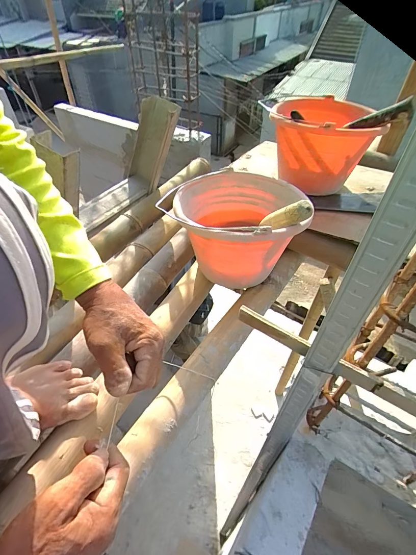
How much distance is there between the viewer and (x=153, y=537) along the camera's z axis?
5.565 ft

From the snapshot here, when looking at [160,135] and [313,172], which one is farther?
[160,135]

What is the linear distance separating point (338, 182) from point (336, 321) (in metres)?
0.463

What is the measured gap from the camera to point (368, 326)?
1.332 feet

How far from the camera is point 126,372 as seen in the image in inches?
10.89

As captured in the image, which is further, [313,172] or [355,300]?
[313,172]

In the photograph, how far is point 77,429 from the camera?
412 millimetres

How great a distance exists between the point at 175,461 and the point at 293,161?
6.578 ft

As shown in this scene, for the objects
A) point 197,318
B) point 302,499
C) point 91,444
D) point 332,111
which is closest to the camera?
point 91,444

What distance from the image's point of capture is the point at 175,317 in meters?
0.563

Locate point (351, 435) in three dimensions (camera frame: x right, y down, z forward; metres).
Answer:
(0.259, 0.286, 0.533)

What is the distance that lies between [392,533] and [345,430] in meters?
0.228

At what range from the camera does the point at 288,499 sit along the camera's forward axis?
0.475 meters

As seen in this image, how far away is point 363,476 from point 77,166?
2.340 feet

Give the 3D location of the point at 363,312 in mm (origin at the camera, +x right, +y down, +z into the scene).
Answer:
(148, 34, 280)

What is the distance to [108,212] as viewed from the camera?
75.4cm

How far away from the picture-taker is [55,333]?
1.725 ft

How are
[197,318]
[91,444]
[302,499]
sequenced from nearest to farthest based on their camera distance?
[91,444], [302,499], [197,318]

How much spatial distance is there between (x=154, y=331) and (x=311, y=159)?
52.3 cm

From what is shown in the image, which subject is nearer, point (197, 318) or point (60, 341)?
point (60, 341)

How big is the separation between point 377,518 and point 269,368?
1.812 meters

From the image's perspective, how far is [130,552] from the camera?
64.58 inches

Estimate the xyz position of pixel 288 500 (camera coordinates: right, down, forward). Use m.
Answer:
(0.130, 0.359, 0.475)
